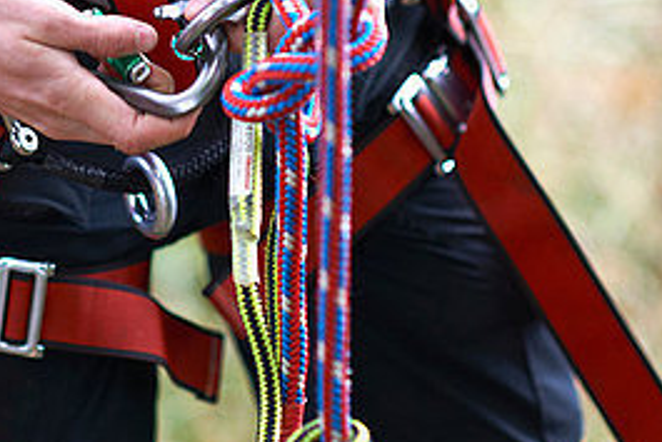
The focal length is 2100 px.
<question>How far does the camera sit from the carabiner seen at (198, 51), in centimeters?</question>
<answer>122.4</answer>
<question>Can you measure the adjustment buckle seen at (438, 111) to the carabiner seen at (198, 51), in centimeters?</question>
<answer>24.5</answer>
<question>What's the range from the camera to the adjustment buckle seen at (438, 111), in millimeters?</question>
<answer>1400</answer>
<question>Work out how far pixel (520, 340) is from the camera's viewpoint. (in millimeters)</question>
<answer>1427</answer>
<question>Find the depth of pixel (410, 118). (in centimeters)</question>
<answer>138.3</answer>
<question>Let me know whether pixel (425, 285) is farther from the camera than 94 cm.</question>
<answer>Yes.</answer>
